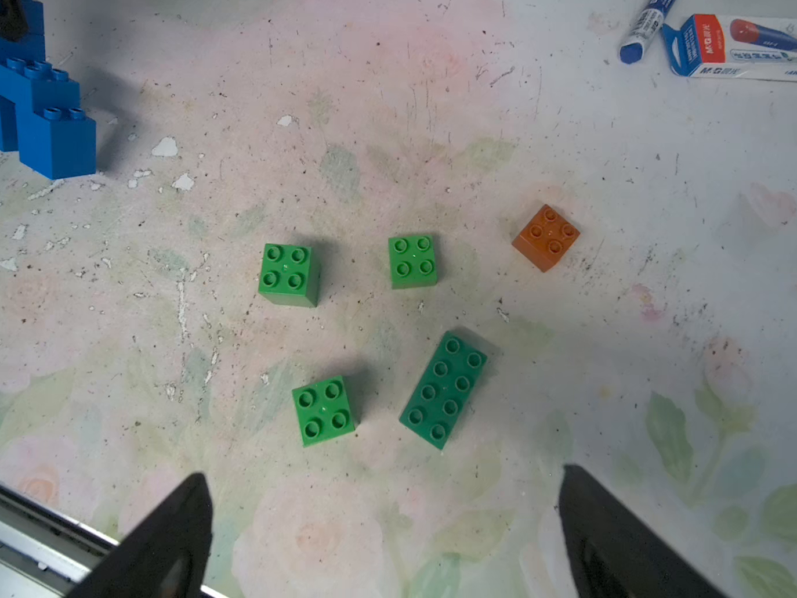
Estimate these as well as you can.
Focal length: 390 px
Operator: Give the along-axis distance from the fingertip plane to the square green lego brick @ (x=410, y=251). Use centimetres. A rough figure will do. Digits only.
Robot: 19
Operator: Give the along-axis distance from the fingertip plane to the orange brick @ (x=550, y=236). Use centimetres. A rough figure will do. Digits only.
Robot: 19
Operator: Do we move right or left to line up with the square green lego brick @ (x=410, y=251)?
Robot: right
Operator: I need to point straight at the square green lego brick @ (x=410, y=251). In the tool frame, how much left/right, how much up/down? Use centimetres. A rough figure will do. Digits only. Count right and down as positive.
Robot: (2, 3)
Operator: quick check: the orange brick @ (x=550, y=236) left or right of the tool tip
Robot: right
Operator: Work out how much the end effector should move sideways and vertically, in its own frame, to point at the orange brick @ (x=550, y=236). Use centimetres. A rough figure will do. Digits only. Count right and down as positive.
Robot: (12, 2)
